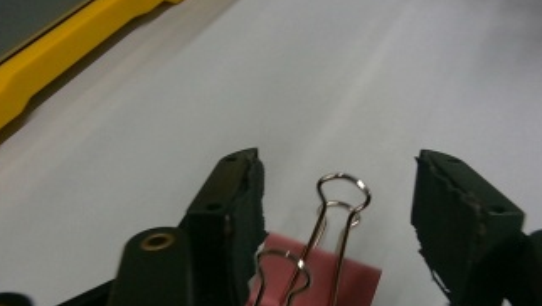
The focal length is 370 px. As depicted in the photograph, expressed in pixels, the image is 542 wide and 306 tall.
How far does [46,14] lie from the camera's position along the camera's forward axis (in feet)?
0.661

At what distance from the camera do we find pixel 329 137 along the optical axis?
183mm

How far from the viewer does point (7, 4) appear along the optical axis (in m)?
0.188

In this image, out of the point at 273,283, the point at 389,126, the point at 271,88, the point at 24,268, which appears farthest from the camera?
the point at 271,88

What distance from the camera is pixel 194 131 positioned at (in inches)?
7.48

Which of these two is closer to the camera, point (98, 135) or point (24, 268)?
point (24, 268)

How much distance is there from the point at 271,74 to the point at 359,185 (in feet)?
0.281

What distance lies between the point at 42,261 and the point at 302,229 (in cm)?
10.7

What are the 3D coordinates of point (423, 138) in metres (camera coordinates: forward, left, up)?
(0.179, -0.077, 0.007)

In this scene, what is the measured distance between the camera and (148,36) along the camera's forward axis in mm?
235

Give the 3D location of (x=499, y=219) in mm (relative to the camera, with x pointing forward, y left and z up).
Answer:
(66, -44, -13)

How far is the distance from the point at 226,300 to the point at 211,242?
13 millimetres

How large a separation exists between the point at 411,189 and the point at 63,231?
154 millimetres

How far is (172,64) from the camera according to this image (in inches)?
8.65

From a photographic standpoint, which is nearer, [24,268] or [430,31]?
[24,268]

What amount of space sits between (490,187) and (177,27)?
213mm

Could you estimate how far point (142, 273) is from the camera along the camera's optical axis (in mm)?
64

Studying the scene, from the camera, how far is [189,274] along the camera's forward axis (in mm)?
63

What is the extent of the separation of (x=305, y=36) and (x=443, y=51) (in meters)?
0.085

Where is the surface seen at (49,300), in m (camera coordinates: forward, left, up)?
(0.146, 0.085, -0.057)

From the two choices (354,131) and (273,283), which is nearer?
(273,283)

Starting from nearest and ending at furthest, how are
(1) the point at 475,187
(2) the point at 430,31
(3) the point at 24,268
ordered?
(1) the point at 475,187 → (3) the point at 24,268 → (2) the point at 430,31

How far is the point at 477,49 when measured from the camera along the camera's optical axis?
8.44 inches
